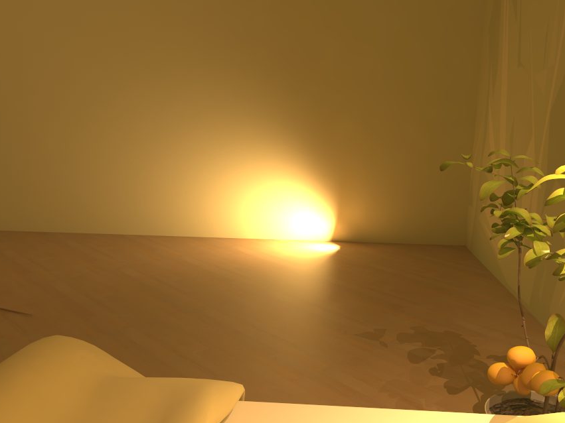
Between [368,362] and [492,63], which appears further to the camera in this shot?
[492,63]

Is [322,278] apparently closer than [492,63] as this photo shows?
Yes

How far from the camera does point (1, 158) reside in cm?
399

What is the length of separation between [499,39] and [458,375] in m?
2.06

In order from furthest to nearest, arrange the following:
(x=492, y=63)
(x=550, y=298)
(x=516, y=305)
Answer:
1. (x=492, y=63)
2. (x=516, y=305)
3. (x=550, y=298)

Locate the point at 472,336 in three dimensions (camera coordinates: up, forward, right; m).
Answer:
(-0.52, 2.46, 0.79)

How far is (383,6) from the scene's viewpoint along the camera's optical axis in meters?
3.67

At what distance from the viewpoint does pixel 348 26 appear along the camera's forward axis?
370 centimetres

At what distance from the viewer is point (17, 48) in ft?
12.6

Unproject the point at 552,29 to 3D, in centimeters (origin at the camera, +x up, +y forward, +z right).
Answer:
(79, 260, 117)

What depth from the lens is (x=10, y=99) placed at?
3.91m

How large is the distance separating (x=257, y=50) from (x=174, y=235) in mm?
1351

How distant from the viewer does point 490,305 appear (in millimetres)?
2830

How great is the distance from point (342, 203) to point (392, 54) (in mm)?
1002

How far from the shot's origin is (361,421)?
3.60ft

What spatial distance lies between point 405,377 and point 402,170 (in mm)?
1997

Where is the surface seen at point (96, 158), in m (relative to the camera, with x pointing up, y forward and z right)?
(0.36, 3.95, -1.26)

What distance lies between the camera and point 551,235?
1.56 m

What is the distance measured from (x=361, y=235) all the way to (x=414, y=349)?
5.52 feet

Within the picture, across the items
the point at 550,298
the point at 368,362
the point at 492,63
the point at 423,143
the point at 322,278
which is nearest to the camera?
the point at 368,362

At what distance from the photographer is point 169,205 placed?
399 cm

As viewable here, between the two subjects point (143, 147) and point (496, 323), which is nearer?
point (496, 323)

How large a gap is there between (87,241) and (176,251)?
2.19 ft
